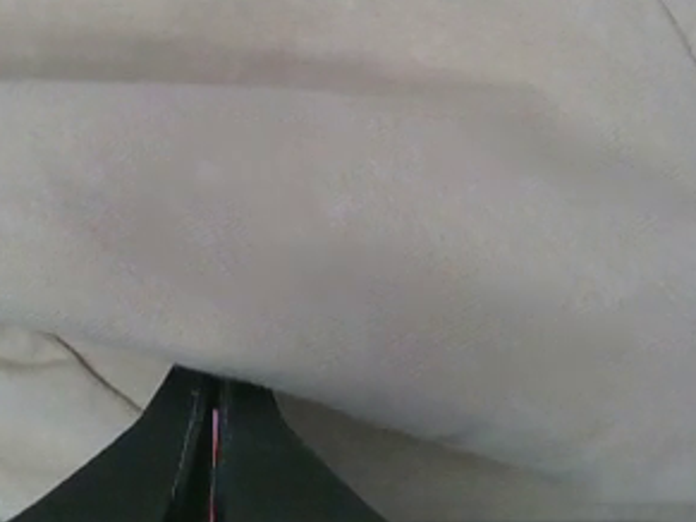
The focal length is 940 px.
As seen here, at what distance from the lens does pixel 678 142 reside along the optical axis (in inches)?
5.16

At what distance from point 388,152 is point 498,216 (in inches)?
0.66

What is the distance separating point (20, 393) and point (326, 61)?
0.083 m

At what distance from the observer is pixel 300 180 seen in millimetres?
126

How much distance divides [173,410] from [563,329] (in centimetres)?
5.2

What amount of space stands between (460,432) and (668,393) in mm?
28

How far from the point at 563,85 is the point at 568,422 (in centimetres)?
4.7

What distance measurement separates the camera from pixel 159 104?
4.97 inches

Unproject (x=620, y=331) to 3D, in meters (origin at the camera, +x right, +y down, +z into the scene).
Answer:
(0.036, 0.009, 0.128)

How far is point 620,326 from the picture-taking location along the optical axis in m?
0.128

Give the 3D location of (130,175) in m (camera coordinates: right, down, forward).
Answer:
(-0.029, -0.011, 0.124)

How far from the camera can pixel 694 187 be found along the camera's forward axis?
130 millimetres

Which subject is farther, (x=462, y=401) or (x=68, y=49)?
(x=68, y=49)

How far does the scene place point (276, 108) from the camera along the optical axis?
0.420 ft

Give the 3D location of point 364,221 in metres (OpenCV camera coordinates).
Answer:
(0.002, -0.005, 0.125)

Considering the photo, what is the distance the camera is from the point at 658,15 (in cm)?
13.2

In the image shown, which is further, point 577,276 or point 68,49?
point 68,49

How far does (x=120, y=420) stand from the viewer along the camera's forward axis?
0.535 feet

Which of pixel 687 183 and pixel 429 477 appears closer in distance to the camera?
pixel 687 183

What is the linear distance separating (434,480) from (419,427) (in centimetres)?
2.6

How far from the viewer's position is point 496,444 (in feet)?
0.439
